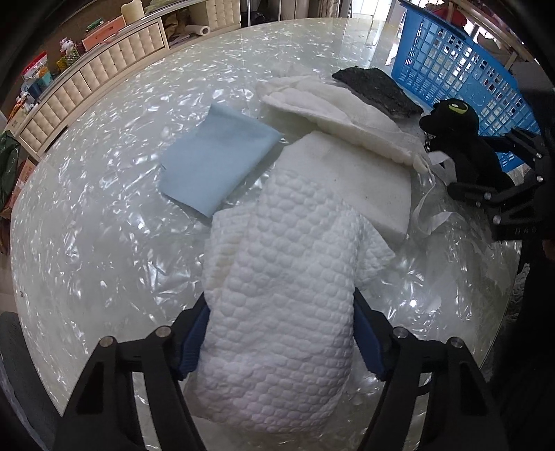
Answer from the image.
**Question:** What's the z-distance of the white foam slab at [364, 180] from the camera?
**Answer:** The depth is 12.7 centimetres.

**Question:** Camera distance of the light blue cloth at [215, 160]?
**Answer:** The light blue cloth at [215, 160] sits about 14.2 centimetres away.

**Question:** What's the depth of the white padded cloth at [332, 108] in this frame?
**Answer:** It's about 14.2 centimetres away.

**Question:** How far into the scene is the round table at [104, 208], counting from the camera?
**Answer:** Close to 13.5 centimetres.

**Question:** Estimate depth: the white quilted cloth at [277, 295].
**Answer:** Around 8.9 centimetres.

